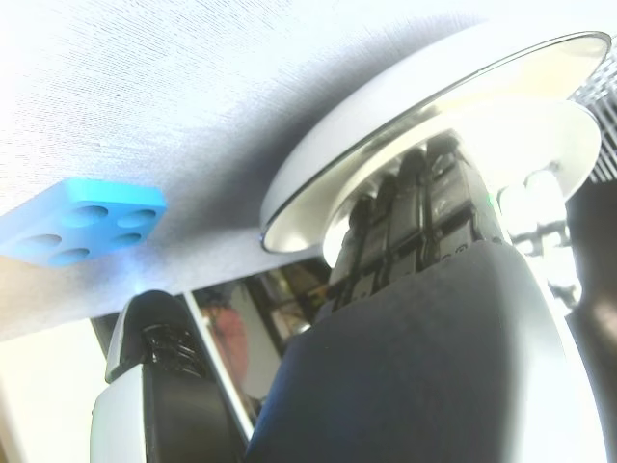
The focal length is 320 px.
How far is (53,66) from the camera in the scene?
6.0 cm

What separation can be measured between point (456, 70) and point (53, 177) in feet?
0.36

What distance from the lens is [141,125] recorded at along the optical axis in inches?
3.38

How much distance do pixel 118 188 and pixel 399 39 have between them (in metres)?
0.10

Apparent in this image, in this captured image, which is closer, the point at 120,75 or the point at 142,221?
the point at 120,75

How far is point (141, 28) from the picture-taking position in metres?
0.06

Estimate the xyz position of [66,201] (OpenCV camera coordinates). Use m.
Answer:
(-0.075, -0.013, 0.090)

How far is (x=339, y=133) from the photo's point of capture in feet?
0.30

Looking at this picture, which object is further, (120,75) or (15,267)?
(15,267)

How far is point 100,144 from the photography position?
0.08 m

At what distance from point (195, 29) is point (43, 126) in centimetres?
4.2

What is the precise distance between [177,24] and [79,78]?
0.02m

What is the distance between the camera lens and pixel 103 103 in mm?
74

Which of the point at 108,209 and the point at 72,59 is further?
the point at 108,209

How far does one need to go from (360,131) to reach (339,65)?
0.102ft

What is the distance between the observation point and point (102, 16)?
2.23 inches

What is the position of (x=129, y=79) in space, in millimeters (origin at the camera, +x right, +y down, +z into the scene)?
(-45, -38, 71)

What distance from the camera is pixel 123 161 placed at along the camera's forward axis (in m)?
0.10

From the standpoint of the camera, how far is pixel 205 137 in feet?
0.34

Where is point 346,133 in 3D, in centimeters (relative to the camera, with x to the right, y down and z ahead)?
(0.5, -3.2, 9.0)
